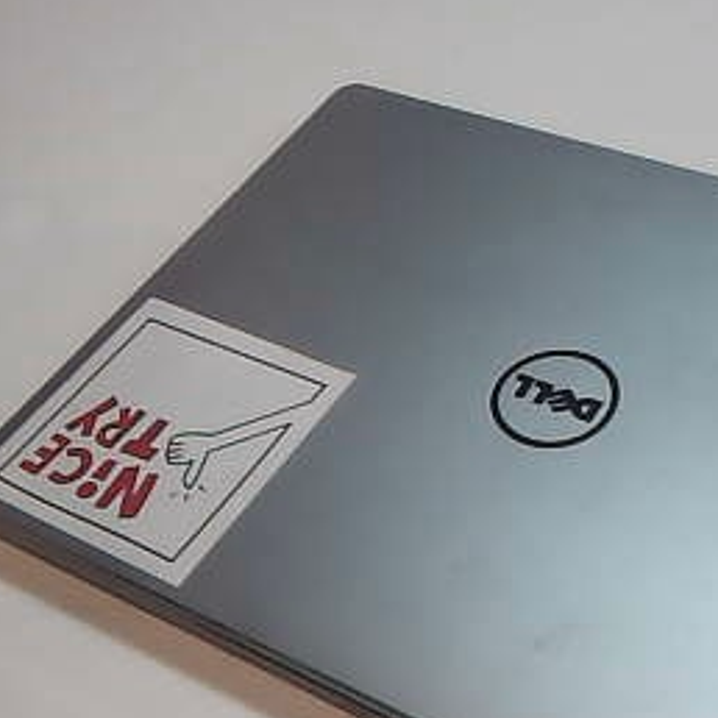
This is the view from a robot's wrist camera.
Question: Hey, how wide's the white-and-red sticker?
[A] 187 mm
[B] 89 mm
[C] 391 mm
[D] 43 mm
Answer: [B] 89 mm

